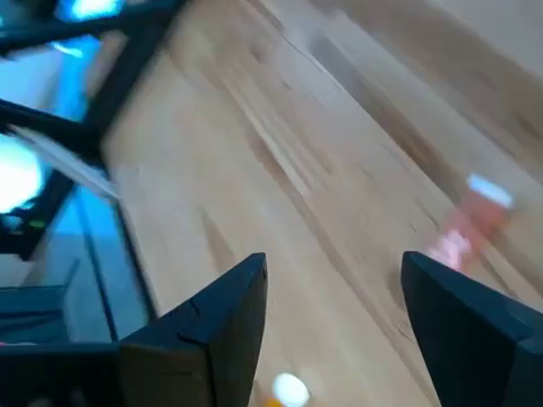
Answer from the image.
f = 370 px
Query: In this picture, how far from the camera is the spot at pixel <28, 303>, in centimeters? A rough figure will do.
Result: 227
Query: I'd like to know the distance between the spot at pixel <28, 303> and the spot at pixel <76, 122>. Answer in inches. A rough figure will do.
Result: 86
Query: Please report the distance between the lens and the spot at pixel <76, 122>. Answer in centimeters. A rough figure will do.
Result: 55
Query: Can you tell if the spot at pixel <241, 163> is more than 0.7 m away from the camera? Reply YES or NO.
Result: NO
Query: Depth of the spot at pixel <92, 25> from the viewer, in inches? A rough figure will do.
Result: 18
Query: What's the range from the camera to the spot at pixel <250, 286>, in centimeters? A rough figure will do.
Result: 8
